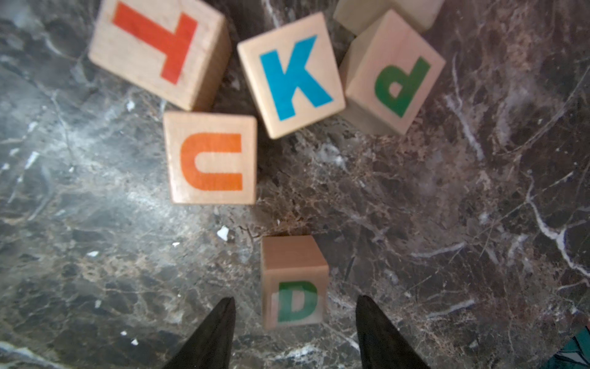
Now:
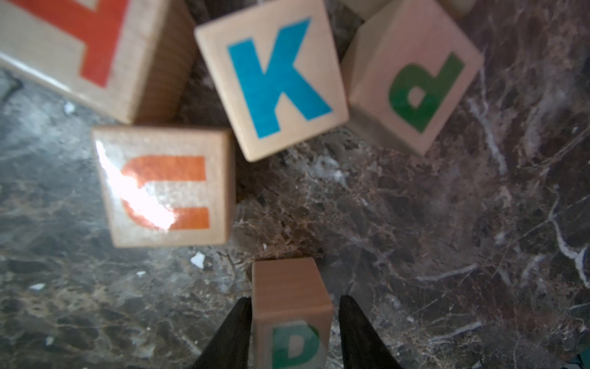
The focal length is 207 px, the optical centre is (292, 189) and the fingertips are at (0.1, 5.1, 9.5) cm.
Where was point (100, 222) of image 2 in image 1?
[146, 199]
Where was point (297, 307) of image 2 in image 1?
[298, 266]
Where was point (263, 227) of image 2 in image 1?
[277, 204]
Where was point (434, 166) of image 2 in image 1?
[420, 152]
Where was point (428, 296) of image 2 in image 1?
[422, 272]
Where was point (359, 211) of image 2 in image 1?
[358, 191]
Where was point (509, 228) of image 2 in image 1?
[491, 209]
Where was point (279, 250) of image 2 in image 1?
[290, 226]
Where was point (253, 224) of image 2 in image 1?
[269, 202]
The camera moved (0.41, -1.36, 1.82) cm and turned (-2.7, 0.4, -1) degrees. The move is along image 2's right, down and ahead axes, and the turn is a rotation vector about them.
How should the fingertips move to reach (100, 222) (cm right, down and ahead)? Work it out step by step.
Match in image 1: (146, 199)
Lens distortion: small
With the camera's turn undone = (146, 199) rotated by (2.7, -0.4, 1) degrees = (144, 187)
Parallax in x = 144 − 100 = 44 px
Pixels from centre = 144 − 292 = -148 px
Depth = (focal length × move right − pixels from centre × move ahead) / parallax = (207 × 0.41 − (-148) × 1.82) / 44 = (84.87 − (-269.36)) / 44 = 354.23 / 44 = 8.1 cm
Right of the camera = (x − centre x) × depth / focal length = (100 − 292) × 8.1 / 207 = -7.5 cm
Down from the camera = (y − centre y) × depth / focal length = (222 − 189) × 8.1 / 207 = 1.3 cm
Offset = (right, down, depth) − fingertips = (-7.5, 1.3, 8.1) − (0.1, 5.1, 9.5) = (-7.6, -3.8, -1.4) cm
If I closed now, would that point be between the fingertips? no
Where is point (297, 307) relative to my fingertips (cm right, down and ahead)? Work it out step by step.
Match in image 1: (298, 266)
Lens distortion: small
With the camera's turn undone = (298, 266) rotated by (2.7, -0.4, 1) degrees = (295, 255)
Parallax in y = 255 − 307 = -52 px
Pixels from centre = 255 − 189 = 66 px
Depth = (focal length × move down − pixels from centre × move ahead) / parallax = (207 × (-1.36) − 66 × 1.82) / (-52) = (-281.52 − 120.12) / (-52) = -401.64 / (-52) = 7.7 cm
Right of the camera ≈ 0.2 cm
Down from the camera ≈ 4.1 cm
Offset = (right, down, depth) − fingertips = (0.2, 4.1, 7.7) − (0.1, 5.1, 9.5) = (0.1, -1.0, -1.8) cm
If I closed now, would that point be between the fingertips? maybe
